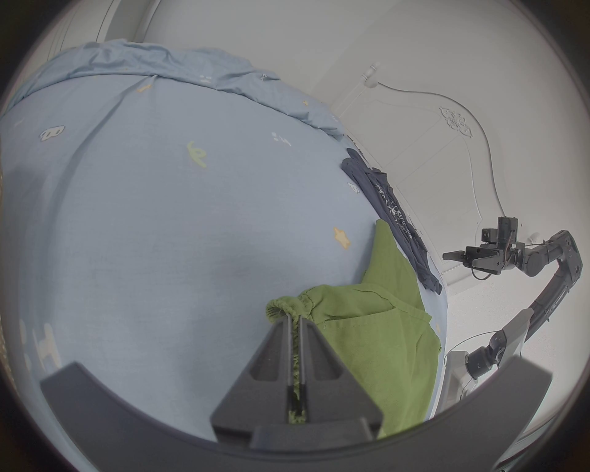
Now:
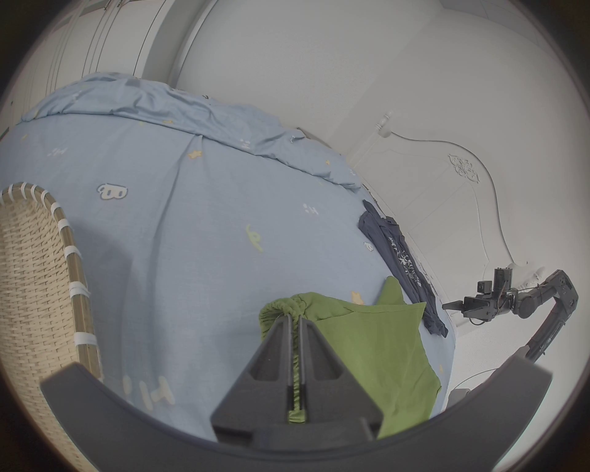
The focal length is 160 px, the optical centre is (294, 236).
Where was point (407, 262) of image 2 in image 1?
[396, 212]
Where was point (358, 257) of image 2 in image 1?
[341, 195]
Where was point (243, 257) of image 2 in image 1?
[175, 171]
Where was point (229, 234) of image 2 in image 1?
[163, 149]
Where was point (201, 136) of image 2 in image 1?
[155, 76]
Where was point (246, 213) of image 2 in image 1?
[191, 131]
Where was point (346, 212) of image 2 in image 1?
[327, 152]
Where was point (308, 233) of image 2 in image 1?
[275, 158]
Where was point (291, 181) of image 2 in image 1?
[259, 114]
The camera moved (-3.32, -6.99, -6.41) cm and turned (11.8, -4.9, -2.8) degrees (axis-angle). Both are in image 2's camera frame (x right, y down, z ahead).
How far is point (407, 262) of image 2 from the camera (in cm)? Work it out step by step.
In image 1: (396, 212)
Lens distortion: too large to triangulate
Depth ≈ 60.9 cm
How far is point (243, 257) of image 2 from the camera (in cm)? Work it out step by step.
In image 1: (175, 171)
Lens distortion: too large to triangulate
Depth ≈ 21.6 cm
